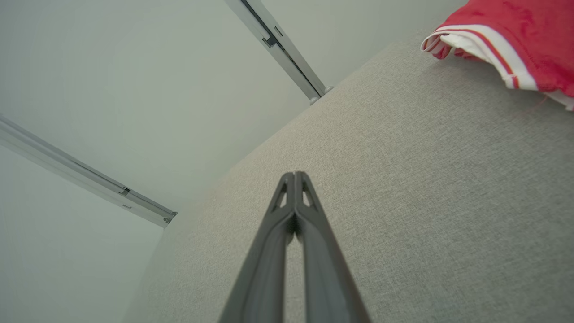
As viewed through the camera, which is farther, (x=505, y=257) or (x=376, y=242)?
(x=376, y=242)

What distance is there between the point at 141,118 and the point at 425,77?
96.8 cm

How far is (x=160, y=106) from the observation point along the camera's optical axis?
2.783 feet

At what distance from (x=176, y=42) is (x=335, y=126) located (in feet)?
2.165

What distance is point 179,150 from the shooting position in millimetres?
975

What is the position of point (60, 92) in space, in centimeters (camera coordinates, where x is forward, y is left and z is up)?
(79.8, 85.6, 26.2)

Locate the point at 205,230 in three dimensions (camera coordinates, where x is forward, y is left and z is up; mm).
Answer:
(443, 161, -140)

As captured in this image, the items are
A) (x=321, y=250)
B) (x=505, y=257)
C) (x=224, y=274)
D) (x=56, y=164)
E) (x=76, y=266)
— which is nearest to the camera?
(x=321, y=250)

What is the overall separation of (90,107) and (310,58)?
870 millimetres

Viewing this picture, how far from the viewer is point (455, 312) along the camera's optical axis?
144mm

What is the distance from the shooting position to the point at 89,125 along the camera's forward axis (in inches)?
35.05

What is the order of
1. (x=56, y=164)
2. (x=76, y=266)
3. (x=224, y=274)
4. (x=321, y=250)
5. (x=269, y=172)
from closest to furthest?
(x=321, y=250) < (x=224, y=274) < (x=269, y=172) < (x=76, y=266) < (x=56, y=164)

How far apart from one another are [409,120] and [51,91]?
1.189 m

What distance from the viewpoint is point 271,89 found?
0.811m

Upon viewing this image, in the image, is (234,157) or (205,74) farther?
(234,157)

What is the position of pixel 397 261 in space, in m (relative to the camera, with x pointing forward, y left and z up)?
(0.181, -0.093, -0.084)

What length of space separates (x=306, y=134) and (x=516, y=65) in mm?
275

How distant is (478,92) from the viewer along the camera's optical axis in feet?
0.701

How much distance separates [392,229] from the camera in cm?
19.7

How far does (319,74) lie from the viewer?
77.6 centimetres

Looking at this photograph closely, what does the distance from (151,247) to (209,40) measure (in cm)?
92.8

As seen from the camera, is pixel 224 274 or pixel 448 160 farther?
pixel 224 274

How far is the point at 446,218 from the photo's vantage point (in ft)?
0.571
